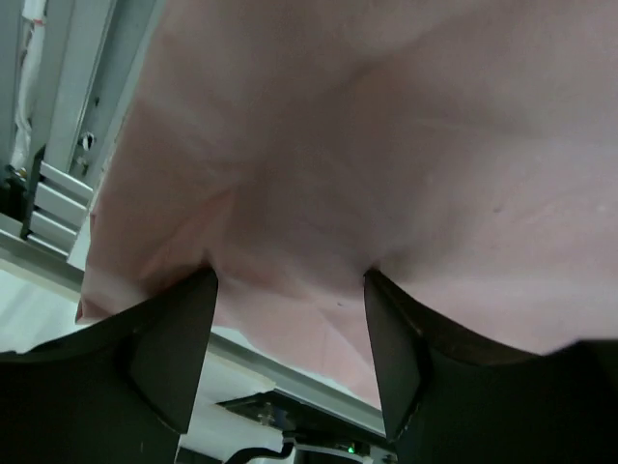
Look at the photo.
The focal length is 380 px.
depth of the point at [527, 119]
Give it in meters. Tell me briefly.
From where the picture was taken, the point at [527, 119] is about 0.091 m away.

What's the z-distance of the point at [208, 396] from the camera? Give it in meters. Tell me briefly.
In this image, the depth of the point at [208, 396] is roughly 0.326 m.

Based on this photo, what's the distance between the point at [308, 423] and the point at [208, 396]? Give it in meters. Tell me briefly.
A string stretched from the point at [308, 423] to the point at [208, 396] would measure 0.089 m.

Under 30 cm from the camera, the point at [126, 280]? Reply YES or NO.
YES

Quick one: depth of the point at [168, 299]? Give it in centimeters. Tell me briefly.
In camera coordinates, the point at [168, 299] has a depth of 11.0 cm.

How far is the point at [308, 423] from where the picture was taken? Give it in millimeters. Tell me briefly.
The camera is separated from the point at [308, 423] by 319 mm.

